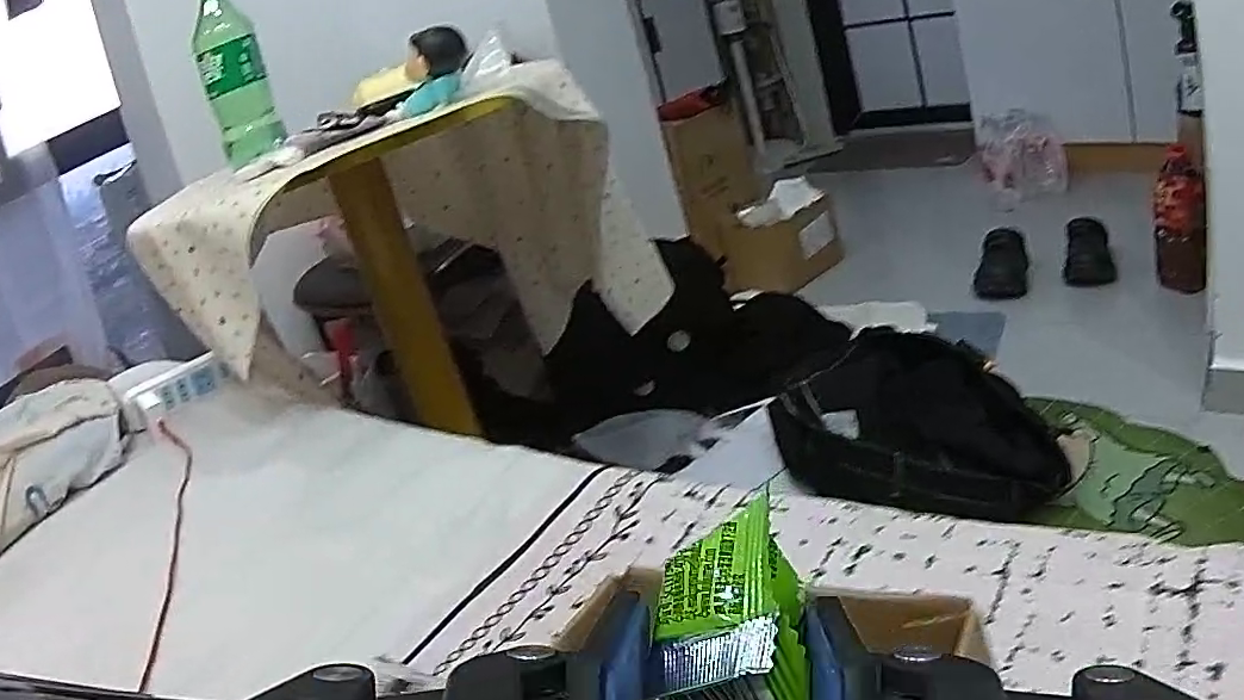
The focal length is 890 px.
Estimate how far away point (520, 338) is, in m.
1.63
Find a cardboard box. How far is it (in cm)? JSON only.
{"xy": [713, 165], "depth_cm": 203.4}
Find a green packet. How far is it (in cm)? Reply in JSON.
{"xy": [726, 682], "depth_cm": 11.7}
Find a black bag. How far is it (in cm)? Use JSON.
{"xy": [912, 423], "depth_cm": 112.1}
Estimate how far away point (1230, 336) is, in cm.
122.6
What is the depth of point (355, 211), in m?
1.01
